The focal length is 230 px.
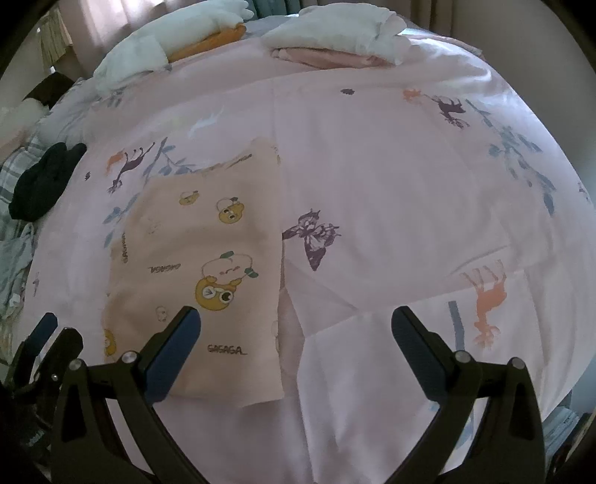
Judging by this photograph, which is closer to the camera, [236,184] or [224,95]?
[236,184]

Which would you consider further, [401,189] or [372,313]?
[401,189]

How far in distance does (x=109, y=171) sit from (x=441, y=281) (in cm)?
56.3

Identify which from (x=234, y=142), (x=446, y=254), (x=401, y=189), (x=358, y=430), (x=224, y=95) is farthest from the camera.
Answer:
(x=224, y=95)

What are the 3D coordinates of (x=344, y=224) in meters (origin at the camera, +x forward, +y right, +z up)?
(0.203, 0.042, 0.016)

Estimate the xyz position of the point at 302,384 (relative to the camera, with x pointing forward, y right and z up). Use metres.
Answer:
(0.143, 0.003, -0.103)

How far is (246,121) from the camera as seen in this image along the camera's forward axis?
31.2 cm

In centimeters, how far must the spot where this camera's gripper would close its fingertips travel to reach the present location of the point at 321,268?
6.1

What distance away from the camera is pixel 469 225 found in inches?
7.26

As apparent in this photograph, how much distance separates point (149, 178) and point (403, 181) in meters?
0.35

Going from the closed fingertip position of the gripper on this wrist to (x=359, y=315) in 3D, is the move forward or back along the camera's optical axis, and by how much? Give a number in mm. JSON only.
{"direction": "forward", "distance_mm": 34}

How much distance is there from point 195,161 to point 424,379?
333 millimetres

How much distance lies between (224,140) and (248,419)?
334mm

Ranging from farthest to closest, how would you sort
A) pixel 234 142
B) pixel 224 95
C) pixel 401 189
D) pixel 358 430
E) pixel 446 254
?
1. pixel 224 95
2. pixel 234 142
3. pixel 401 189
4. pixel 446 254
5. pixel 358 430

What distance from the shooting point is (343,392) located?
0.14 m

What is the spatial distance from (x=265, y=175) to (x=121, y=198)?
0.24m

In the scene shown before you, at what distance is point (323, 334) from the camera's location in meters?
0.16

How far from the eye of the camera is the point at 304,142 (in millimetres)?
265

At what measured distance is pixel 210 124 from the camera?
0.33m

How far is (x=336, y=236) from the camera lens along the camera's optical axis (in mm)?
198

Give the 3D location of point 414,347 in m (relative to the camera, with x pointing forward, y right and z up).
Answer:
(0.081, 0.050, -0.045)

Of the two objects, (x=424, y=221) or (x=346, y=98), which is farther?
(x=346, y=98)

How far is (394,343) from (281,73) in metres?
0.49

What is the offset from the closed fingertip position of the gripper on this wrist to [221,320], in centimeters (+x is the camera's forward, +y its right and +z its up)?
(2.9, -5.8, -2.2)

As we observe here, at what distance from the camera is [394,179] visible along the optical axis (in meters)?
0.22

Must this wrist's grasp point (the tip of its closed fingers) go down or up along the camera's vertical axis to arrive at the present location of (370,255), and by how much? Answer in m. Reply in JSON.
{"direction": "up", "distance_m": 0.025}

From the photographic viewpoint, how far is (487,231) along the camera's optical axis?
177 millimetres
